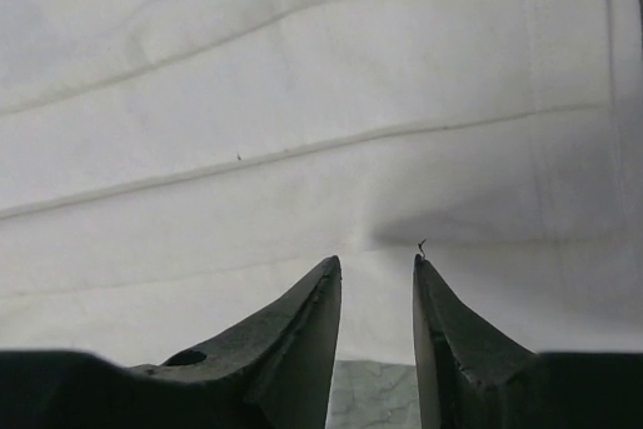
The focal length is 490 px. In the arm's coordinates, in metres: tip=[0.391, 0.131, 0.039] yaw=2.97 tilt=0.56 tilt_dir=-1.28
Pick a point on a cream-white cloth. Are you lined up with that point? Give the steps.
Cream-white cloth: pixel (230, 99)
Spot straight below the gripper: (397, 237)
Gap right in the picture ≈ -0.059 m
Gap up in the picture ≈ 0.046 m
Picture right, in the arm's axes = (cos(yaw), sin(yaw)) = (cos(2.97), sin(2.97)) = (-0.985, 0.171)
Picture up, in the arm's axes = (-sin(yaw), cos(yaw)) = (-0.171, -0.985)
Move = gap right × picture right + gap up × picture up = -0.059 × (-0.985, 0.171) + 0.046 × (-0.171, -0.985) = (0.050, -0.055) m
New position = tip + move = (0.391, 0.131) + (0.050, -0.055) = (0.441, 0.076) m
Length of the move = √(0.050² + (-0.055)²) = 0.074 m
Lined up (within 0.02 m)? 0.074 ≥ 0.02, so no
